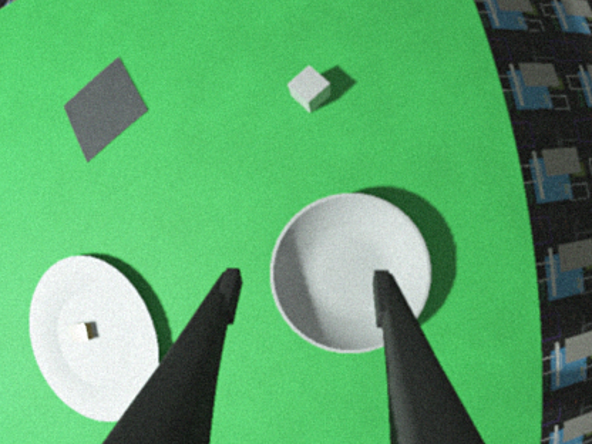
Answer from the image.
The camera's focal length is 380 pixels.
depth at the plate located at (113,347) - 0.404m.
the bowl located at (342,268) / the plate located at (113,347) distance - 0.287m.
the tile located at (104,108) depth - 0.431m.
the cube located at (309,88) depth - 0.371m.
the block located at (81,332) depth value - 0.396m.
